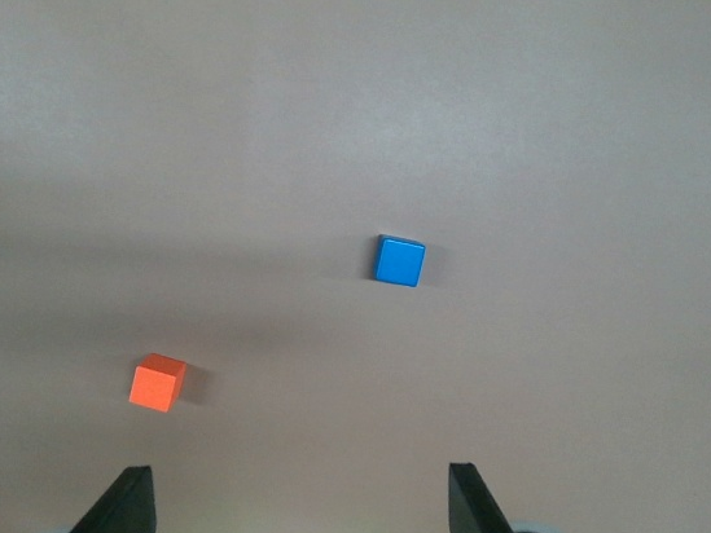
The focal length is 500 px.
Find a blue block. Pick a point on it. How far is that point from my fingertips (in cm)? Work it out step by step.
Where the fingertips would meet: at (301, 472), depth: about 16.4 cm
Blue block: at (399, 260), depth: about 58.1 cm
Forward = object depth - fingertip depth = 58.1 - 16.4 = 41.7 cm
Right of the fingertips: about 8.6 cm
Down from the fingertips: about -9.4 cm
Distance = sqrt(forward^2 + right^2 + down^2) = sqrt(41.7^2 + 8.6^2 + (-9.4)^2) = 43.6 cm
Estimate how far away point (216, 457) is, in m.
0.684
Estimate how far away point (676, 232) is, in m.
0.618
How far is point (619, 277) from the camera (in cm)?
63.1
